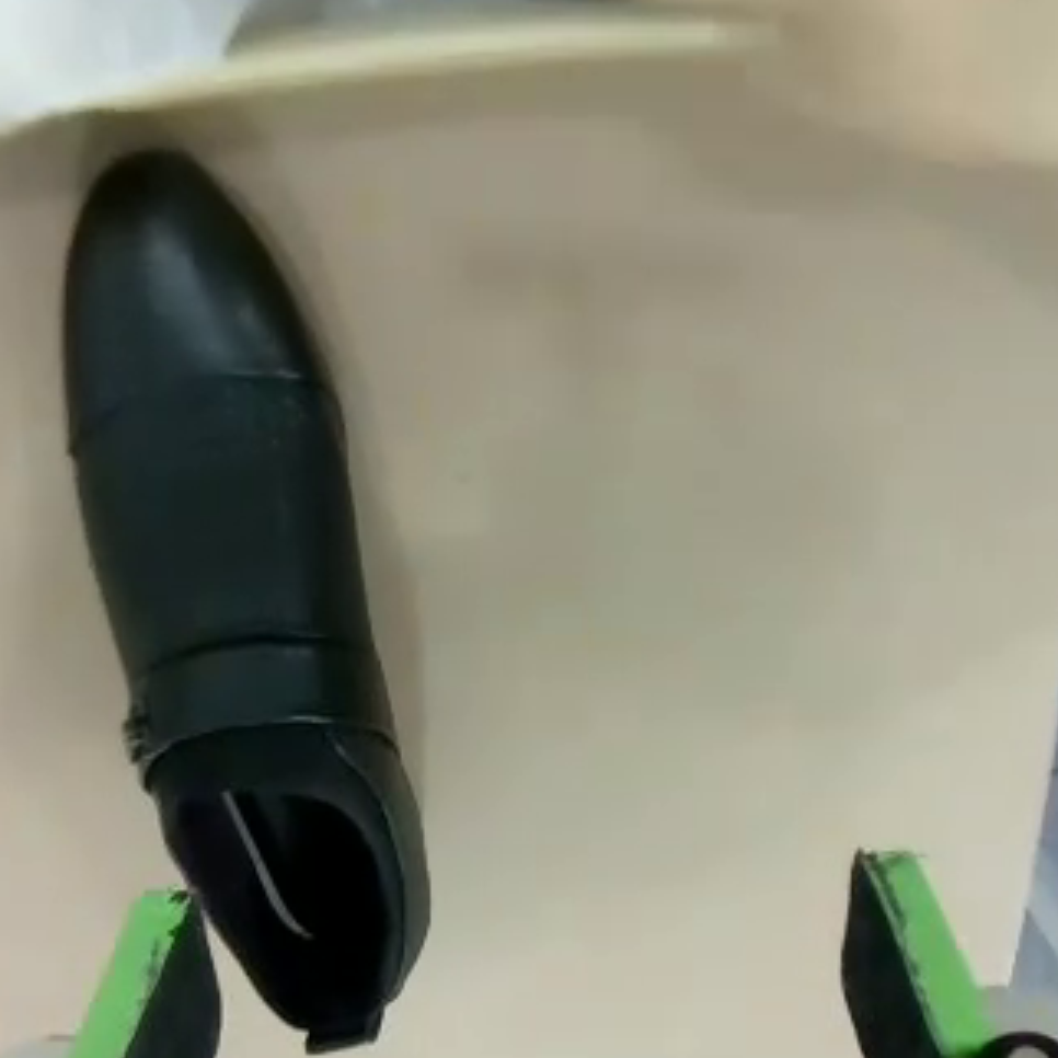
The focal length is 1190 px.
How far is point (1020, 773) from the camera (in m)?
0.43
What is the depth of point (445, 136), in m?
0.34
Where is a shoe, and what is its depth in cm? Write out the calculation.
Position in the image: (202, 399)
Edge pixels: (113, 625), (359, 577)
Span in the image = sqrt((359 - 113)^2 + (625 - 577)^2) = 251 px
Actual span ≈ 7.3 cm
Depth = focal length * actual span / span in the image = 1190 * 7.3 / 251 = 34.6 cm
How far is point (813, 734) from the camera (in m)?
0.42
